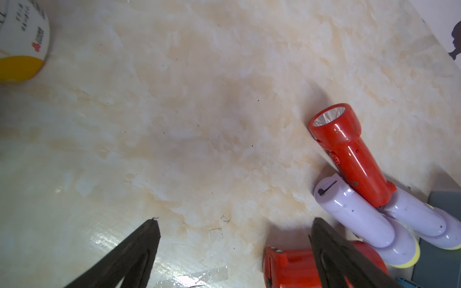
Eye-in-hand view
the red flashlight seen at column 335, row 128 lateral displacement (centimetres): right 10.6
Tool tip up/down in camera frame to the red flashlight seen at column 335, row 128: up
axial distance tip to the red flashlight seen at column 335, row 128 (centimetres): 9.0
